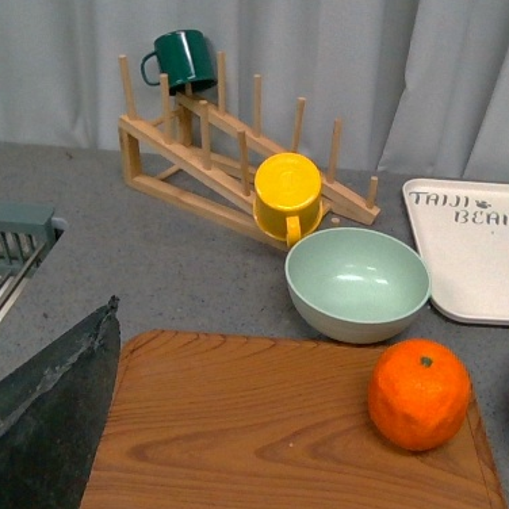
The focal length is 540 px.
forward gap from the jaw tips along the tool axis to the yellow mug near column 289, row 195 - 39.8 cm
the yellow mug near column 289, row 195 left-right offset from the fingertips - 1.1 cm left
